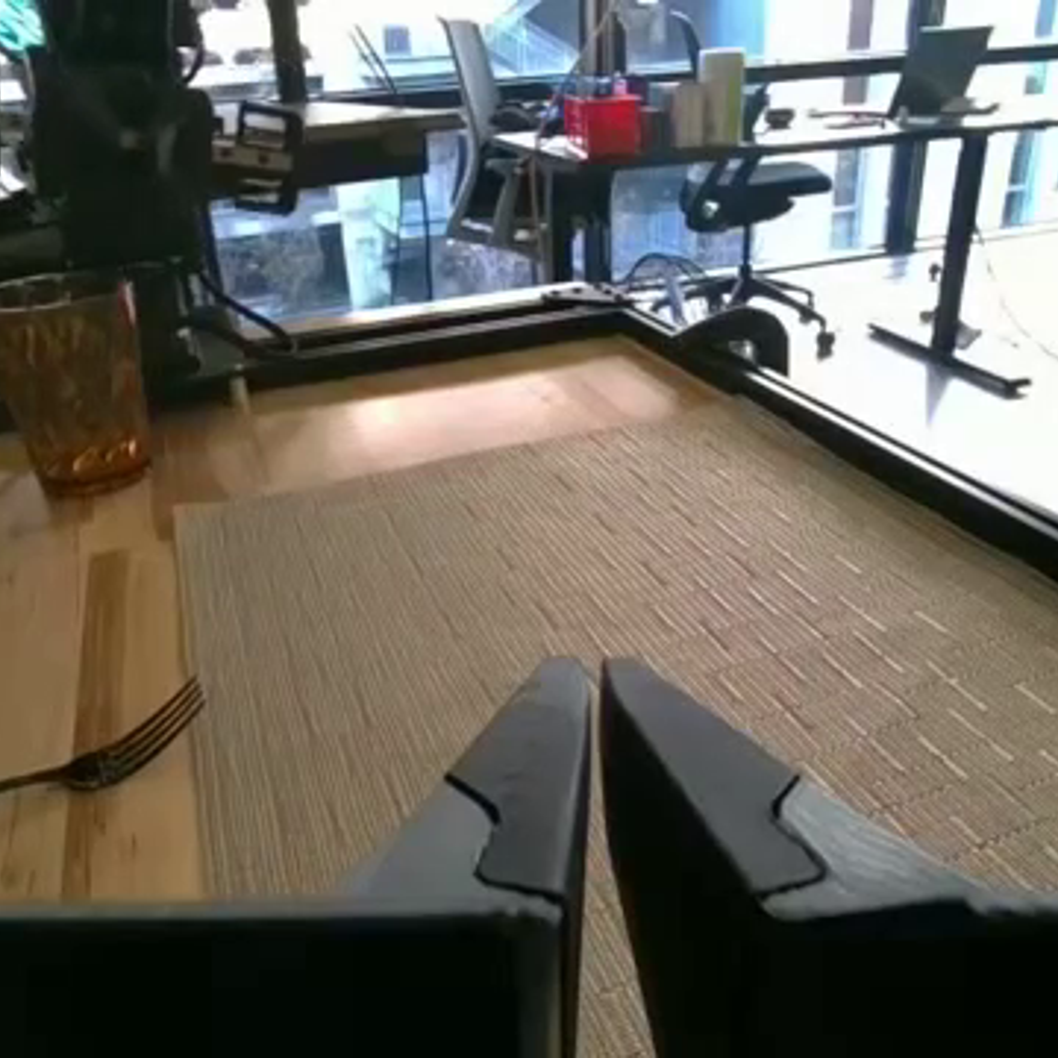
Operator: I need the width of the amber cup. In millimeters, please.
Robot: 74
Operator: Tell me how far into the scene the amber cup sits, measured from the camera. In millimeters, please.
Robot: 507
